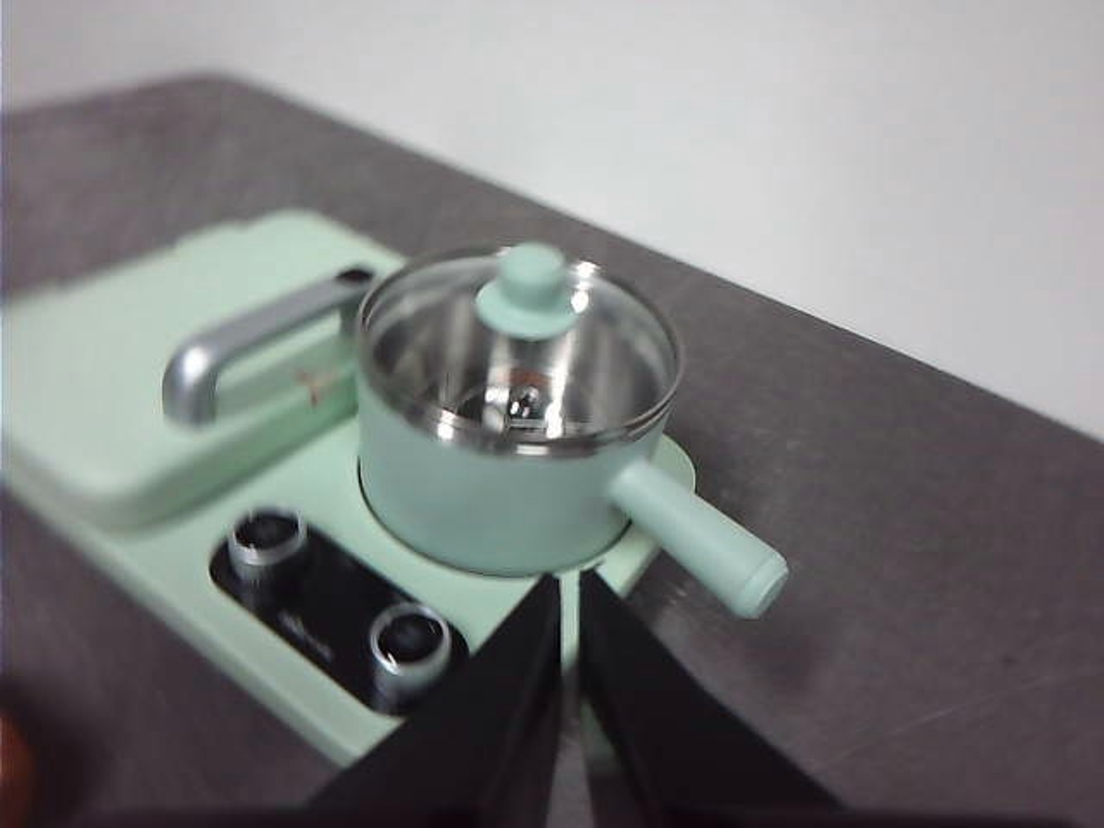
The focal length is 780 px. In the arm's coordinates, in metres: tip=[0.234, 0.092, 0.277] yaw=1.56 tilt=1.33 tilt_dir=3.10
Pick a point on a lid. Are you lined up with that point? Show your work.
Lid: at (508, 349)
Going straight down, the gripper lands: below the picture
Offset right in the picture ≈ -0.017 m
Offset up in the picture ≈ 0.243 m
Picture right, in the arm's axes = (cos(yaw), sin(yaw)) = (cos(1.56), sin(1.56)) = (0.011, 1.000)
Picture up, in the arm's axes = (-sin(yaw), cos(yaw)) = (-1.000, 0.011)
Move = offset right × picture right + offset up × picture up = -0.017 × (0.011, 1.000) + 0.243 × (-1.000, 0.011) = (-0.243, -0.014) m
Goal = tip + move = (0.234, 0.092) + (-0.243, -0.014) = (-0.009, 0.078) m
Length of the move = √((-0.243)² + (-0.014)²) = 0.243 m
Lined up (within 0.02 m)? 0.243 ≥ 0.02, so no
